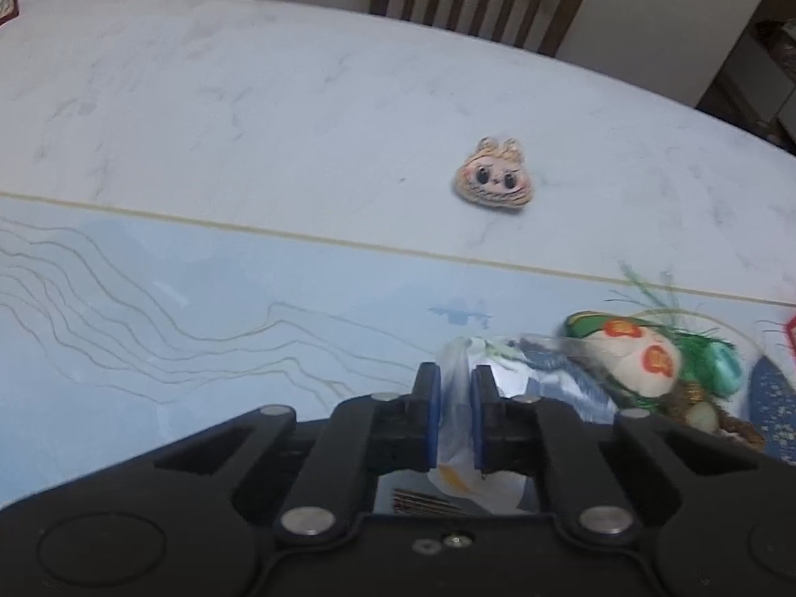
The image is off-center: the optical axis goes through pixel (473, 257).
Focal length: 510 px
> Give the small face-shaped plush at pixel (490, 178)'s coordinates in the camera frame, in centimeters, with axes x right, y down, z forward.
2.1, -5.4, 34.6
